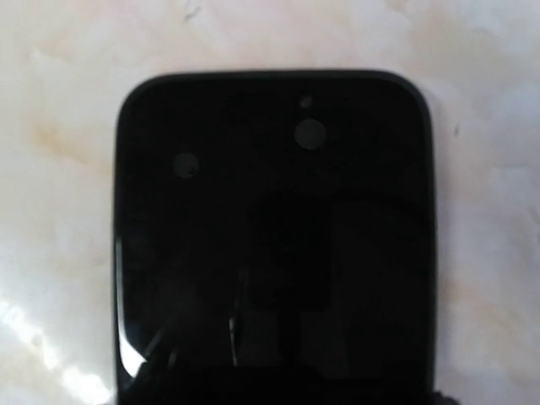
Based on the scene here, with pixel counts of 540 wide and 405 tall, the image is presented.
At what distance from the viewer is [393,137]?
0.313 feet

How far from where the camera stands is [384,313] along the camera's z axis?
3.63 inches

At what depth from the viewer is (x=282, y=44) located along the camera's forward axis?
104mm

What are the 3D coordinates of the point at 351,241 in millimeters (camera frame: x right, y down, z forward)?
(19, 9, 93)

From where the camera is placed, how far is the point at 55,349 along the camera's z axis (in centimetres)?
9.6

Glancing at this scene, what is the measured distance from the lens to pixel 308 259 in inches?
3.67

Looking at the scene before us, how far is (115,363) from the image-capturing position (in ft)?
0.312

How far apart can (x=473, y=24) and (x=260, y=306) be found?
94 mm

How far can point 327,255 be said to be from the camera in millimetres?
93

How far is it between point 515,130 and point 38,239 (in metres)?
0.126

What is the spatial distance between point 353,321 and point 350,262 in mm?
13

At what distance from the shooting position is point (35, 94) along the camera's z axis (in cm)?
10.1

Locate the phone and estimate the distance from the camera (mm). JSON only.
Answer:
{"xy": [274, 229], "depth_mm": 94}

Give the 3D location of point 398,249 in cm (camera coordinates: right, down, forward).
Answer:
(3.0, 1.0, 9.3)

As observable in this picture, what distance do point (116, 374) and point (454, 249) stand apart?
0.287ft
